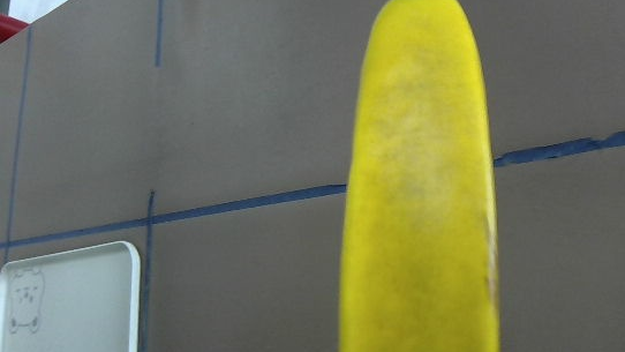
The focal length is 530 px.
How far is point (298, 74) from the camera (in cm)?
55.2
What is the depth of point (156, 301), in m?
0.62
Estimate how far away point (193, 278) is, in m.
0.59
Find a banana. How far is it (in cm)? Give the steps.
Location: (419, 257)
Edge pixels: (345, 221), (495, 221)
Span in the image = 495 - 345 = 150 px
Real span ≈ 3.6 cm
Distance = focal length × real span / span in the image = 530 × 3.6 / 150 = 12.7 cm
